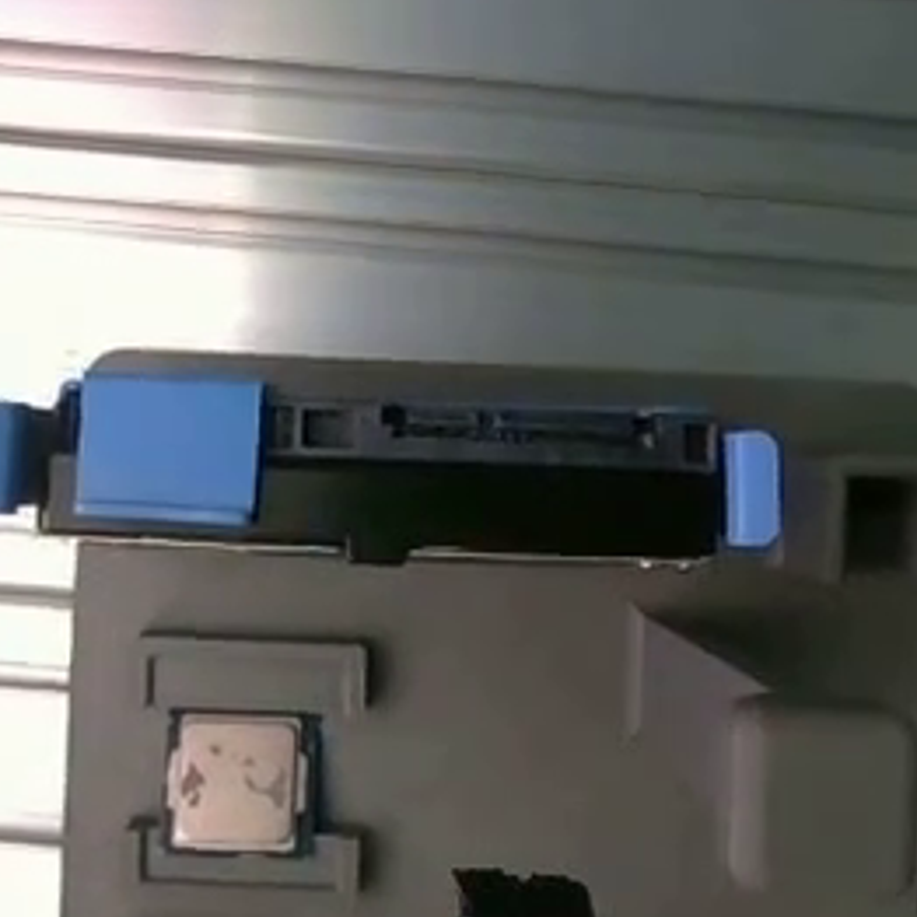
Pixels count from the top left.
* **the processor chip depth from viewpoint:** 34 centimetres
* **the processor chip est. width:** 3 centimetres
